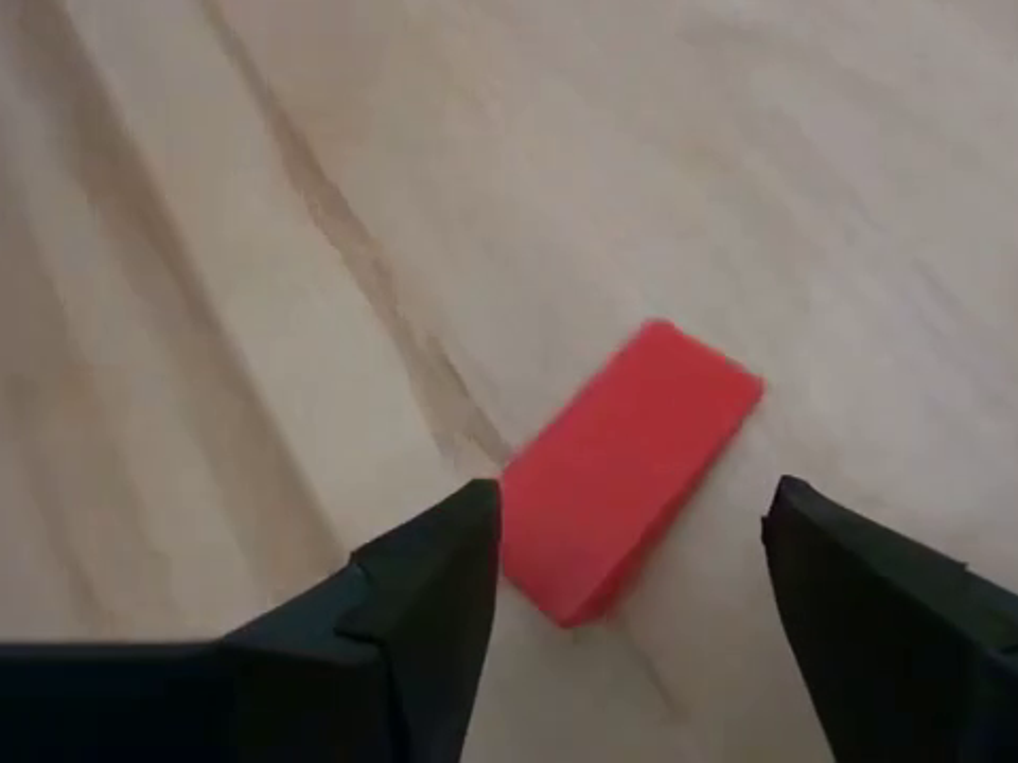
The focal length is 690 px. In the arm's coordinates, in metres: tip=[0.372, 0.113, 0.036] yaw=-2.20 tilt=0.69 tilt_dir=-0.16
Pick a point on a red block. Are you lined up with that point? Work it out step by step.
Red block: at (599, 480)
Spot straight below the gripper: (680, 512)
Offset right in the picture: about -0.015 m
Offset up in the picture: about 0.007 m
Picture right, in the arm's axes = (cos(yaw), sin(yaw)) = (cos(-2.20), sin(-2.20)) = (-0.589, -0.808)
Picture up, in the arm's axes = (-sin(yaw), cos(yaw)) = (0.808, -0.589)
Move = offset right * picture right + offset up * picture up = -0.015 * (-0.589, -0.808) + 0.007 * (0.808, -0.589) = (0.014, 0.008) m
Target = tip + move = (0.372, 0.113) + (0.014, 0.008) = (0.386, 0.121) m
Length of the move = sqrt(0.014^2 + 0.008^2) = 0.016 m
Lined up (within 0.02 m)? 0.016 < 0.02, so yes
